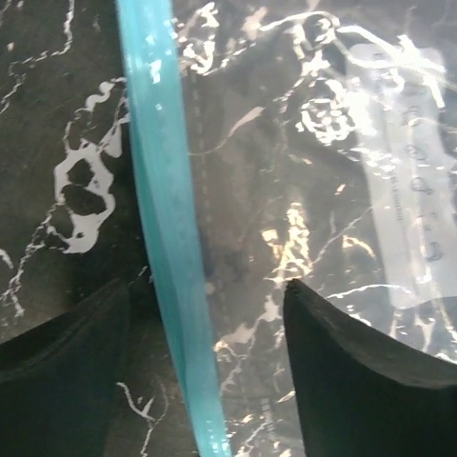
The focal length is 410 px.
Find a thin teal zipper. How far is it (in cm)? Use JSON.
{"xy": [163, 175], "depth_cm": 16.0}
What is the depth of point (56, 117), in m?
0.156
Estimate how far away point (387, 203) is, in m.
0.188
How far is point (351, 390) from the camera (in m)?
0.075
